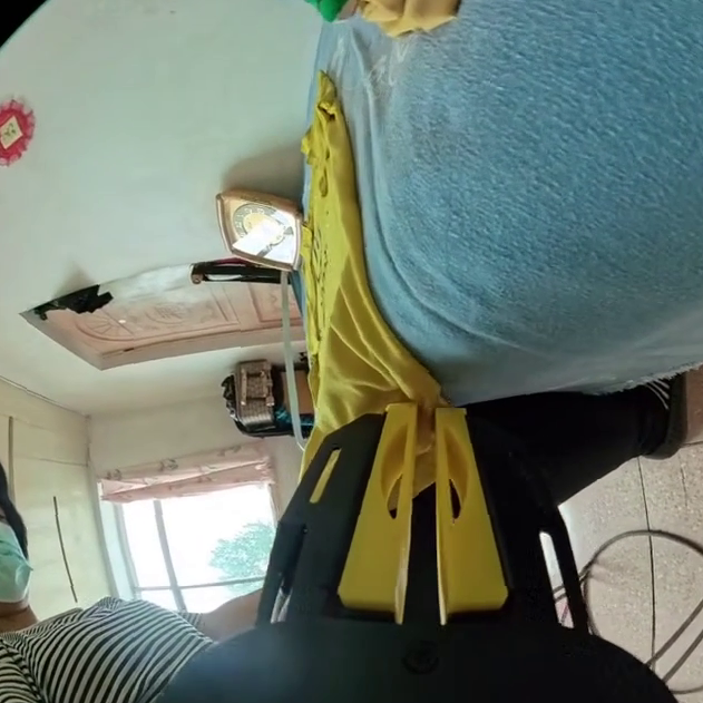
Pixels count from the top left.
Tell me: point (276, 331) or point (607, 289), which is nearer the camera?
point (607, 289)
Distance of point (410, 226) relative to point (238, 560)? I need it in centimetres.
401.8 centimetres
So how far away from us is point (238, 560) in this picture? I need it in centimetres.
301.8 centimetres
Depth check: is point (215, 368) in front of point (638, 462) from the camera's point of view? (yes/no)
no
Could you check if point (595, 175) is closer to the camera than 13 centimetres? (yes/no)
yes
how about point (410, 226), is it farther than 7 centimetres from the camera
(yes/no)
yes
